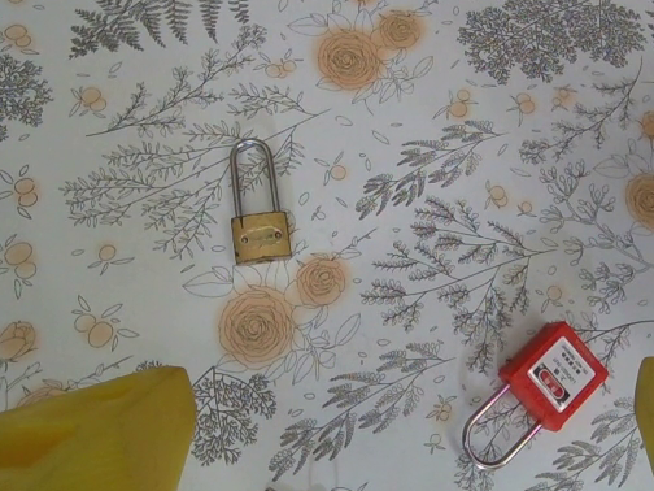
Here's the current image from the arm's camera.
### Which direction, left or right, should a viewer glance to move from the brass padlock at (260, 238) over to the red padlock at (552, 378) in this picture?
Right

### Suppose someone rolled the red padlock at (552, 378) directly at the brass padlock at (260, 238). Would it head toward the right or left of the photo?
Left

